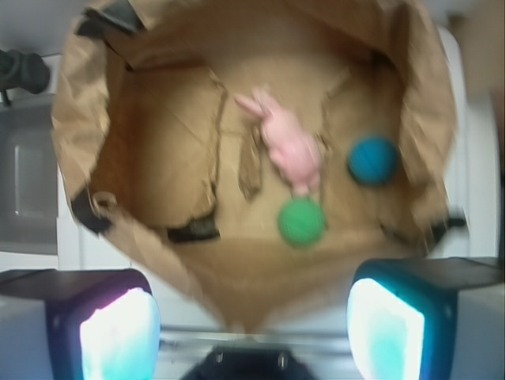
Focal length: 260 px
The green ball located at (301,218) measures 3.8 centimeters across.
